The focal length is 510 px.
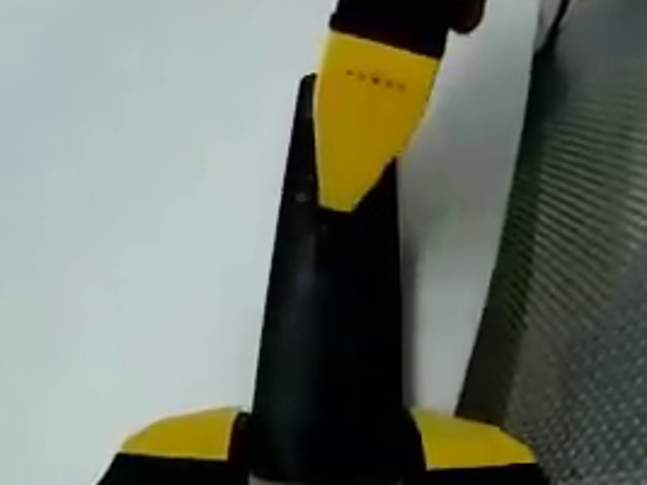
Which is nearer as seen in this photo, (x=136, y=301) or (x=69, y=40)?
(x=136, y=301)

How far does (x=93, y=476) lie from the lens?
0.12 metres

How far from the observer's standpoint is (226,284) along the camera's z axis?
0.16m

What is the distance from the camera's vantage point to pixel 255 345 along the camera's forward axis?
15.0 cm

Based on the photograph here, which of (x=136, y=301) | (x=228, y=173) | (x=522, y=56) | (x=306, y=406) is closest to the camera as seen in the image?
(x=306, y=406)

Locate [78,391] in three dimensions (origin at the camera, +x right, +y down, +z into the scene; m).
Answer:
(-0.074, 0.048, 0.141)

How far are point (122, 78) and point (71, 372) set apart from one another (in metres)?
0.15

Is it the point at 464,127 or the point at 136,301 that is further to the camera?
the point at 464,127

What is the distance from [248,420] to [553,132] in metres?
0.16

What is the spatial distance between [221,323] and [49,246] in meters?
0.07

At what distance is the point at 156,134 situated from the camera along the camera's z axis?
0.20 metres

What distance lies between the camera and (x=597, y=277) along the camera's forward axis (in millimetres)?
148

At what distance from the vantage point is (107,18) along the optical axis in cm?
26.0

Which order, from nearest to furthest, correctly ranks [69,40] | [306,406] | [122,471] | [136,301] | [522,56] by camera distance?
1. [122,471]
2. [306,406]
3. [136,301]
4. [522,56]
5. [69,40]

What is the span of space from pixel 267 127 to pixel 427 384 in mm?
119

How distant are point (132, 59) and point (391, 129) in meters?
0.17

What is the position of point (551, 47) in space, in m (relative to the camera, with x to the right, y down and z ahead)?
(0.109, -0.089, 0.213)

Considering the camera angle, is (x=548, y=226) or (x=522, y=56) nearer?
(x=548, y=226)

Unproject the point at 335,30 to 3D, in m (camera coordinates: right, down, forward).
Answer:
(0.003, -0.046, 0.106)

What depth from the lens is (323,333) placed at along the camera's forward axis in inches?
5.20

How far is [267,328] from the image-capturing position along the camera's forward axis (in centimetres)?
14.0

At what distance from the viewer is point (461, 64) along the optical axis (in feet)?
0.72
